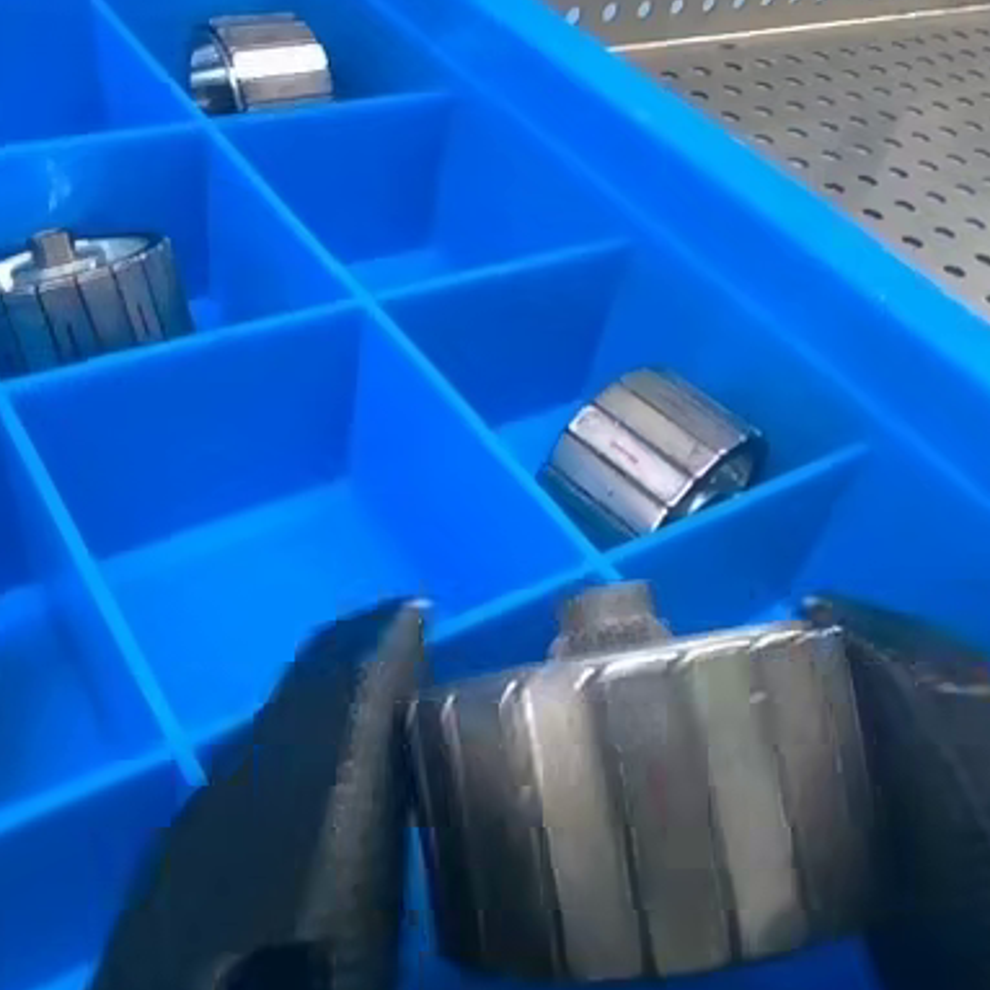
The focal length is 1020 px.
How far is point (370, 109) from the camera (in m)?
0.19
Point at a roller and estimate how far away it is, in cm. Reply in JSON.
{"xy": [639, 792], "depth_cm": 7.7}
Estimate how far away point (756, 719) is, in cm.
7.9
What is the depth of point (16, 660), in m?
0.14
